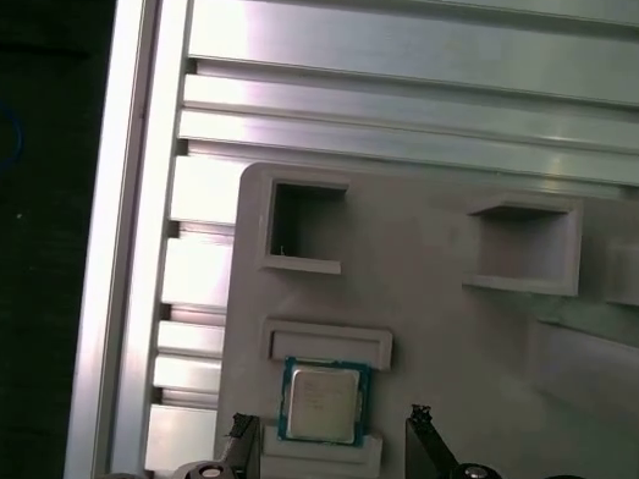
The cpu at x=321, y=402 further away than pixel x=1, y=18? no
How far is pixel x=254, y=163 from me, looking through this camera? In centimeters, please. 22.8 cm
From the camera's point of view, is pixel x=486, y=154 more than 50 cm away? no
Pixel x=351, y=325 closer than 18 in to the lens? yes
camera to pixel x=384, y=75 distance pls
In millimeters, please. 237 mm
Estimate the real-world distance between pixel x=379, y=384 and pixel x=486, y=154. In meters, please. 0.122 m
